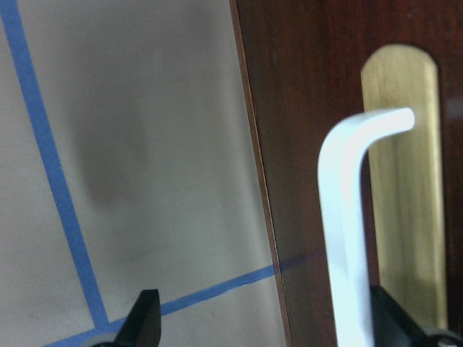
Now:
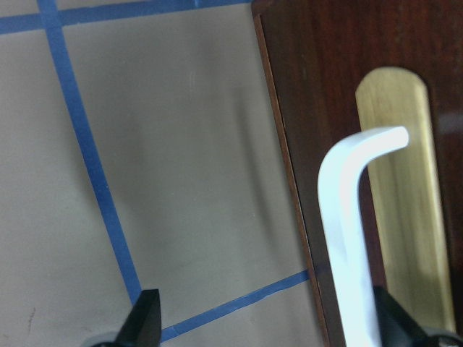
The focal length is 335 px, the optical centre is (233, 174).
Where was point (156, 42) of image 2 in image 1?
[121, 15]
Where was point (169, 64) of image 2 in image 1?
[135, 40]
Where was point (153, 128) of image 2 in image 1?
[113, 108]
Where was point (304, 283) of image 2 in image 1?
[267, 279]
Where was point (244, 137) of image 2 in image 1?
[212, 124]
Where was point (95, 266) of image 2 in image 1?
[45, 251]
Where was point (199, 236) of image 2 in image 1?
[159, 225]
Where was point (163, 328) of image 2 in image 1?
[117, 319]
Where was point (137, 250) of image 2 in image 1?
[92, 236]
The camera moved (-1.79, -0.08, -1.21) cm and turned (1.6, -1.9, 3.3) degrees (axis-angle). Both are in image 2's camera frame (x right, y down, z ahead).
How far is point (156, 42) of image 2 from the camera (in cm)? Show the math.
Same point in image 1: (121, 15)
Lens distortion: small
With the camera's turn undone = (121, 15) rotated by (-1.6, 1.9, -3.3) degrees = (126, 34)
Disparity in x = 126 - 156 = -30 px
Pixels from centre = 126 - 233 = -107 px
Depth = (focal length * move right - pixels from centre * move ahead) / disparity = (335 * (-1.79) - (-107) * (-1.21)) / (-30) = (-599.65 - 129.47) / (-30) = -729.12 / (-30) = 24.3 cm
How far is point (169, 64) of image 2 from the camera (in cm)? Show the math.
Same point in image 1: (135, 40)
Lens distortion: small
With the camera's turn undone = (135, 40) rotated by (-1.6, 1.9, -3.3) degrees = (141, 57)
Disparity in x = 141 - 169 = -28 px
Pixels from centre = 141 - 233 = -92 px
Depth = (focal length * move right - pixels from centre * move ahead) / disparity = (335 * (-1.79) - (-92) * (-1.21)) / (-28) = (-599.65 - 111.32) / (-28) = -710.97 / (-28) = 25.4 cm
